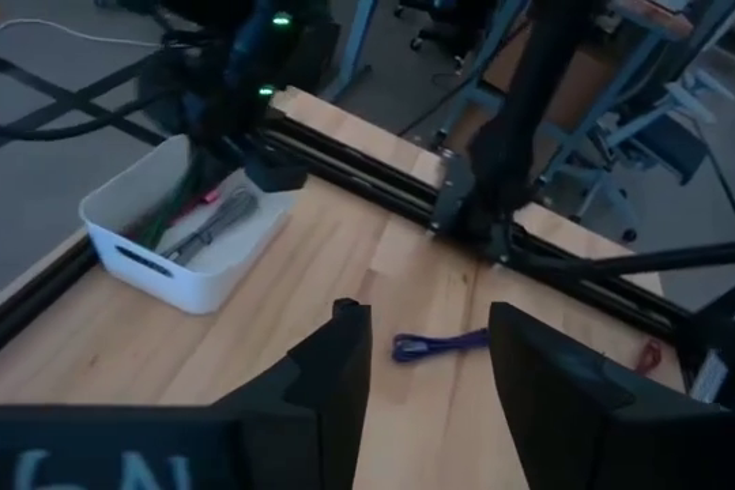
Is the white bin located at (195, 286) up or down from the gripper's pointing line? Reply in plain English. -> Go down.
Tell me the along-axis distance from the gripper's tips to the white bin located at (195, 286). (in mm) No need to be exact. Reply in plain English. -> 267 millimetres along the approach axis.
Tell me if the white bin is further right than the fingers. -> No.
